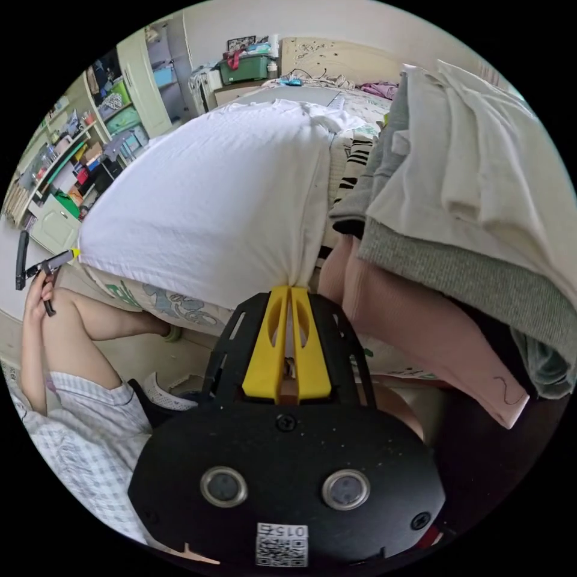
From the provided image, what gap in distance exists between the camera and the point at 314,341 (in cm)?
7.8

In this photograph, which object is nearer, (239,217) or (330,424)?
(330,424)

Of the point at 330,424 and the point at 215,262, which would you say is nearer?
the point at 330,424

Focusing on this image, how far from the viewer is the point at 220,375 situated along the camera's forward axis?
6.6 cm

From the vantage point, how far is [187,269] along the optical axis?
186 millimetres

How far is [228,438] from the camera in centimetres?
3.8

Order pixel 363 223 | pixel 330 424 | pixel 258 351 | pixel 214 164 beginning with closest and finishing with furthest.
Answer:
1. pixel 330 424
2. pixel 258 351
3. pixel 363 223
4. pixel 214 164

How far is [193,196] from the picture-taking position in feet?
0.671

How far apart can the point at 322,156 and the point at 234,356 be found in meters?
0.328

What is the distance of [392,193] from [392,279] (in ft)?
0.194

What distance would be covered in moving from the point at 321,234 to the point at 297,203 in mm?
55

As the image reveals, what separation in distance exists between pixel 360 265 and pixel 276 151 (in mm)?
272

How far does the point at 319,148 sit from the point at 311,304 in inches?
12.59

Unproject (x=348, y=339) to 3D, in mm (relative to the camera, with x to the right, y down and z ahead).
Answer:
(30, 23, 79)

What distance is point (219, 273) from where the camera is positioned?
0.599 feet

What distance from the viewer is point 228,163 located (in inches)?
9.12

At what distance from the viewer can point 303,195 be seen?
20.1 centimetres

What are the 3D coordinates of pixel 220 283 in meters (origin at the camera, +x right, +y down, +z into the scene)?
(-0.079, -0.009, 0.185)

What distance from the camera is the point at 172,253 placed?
0.609ft

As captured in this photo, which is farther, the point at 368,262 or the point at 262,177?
the point at 262,177

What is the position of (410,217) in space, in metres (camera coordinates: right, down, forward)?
(0.072, -0.043, 0.079)

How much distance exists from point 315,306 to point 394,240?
6.4cm

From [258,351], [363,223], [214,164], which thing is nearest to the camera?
[258,351]
